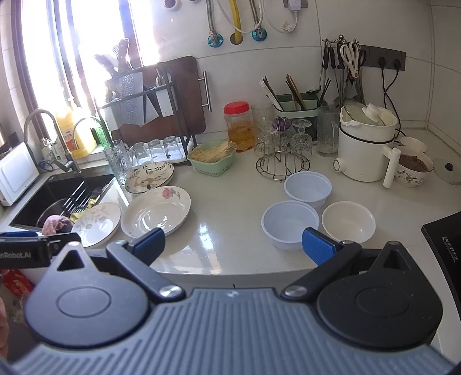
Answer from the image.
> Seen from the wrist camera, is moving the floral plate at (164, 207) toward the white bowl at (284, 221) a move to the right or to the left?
right
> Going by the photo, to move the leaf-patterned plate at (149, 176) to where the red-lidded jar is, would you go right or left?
right
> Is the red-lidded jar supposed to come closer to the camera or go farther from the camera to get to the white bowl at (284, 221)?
closer
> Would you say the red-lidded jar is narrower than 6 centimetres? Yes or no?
no
